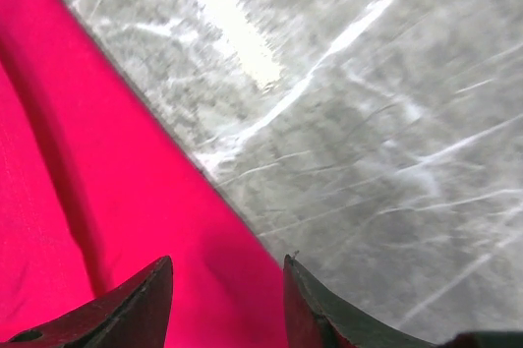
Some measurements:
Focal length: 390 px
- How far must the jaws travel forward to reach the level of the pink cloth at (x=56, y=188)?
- 1.6 inches from the fingertips.
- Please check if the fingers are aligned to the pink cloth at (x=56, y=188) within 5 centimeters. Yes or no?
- no
